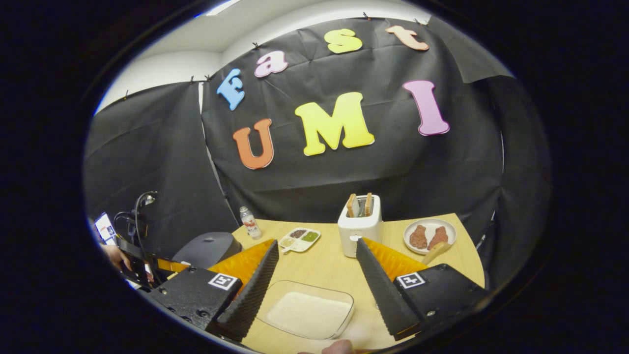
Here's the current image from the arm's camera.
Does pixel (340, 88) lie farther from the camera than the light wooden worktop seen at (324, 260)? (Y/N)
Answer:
Y
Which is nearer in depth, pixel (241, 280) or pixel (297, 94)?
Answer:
Pixel (241, 280)
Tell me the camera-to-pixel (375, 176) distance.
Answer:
692 mm
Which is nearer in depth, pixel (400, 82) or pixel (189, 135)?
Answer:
Pixel (400, 82)
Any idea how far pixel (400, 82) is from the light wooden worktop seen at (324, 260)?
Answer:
927 mm
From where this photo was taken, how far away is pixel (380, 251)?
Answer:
111 mm
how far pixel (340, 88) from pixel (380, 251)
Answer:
805 mm
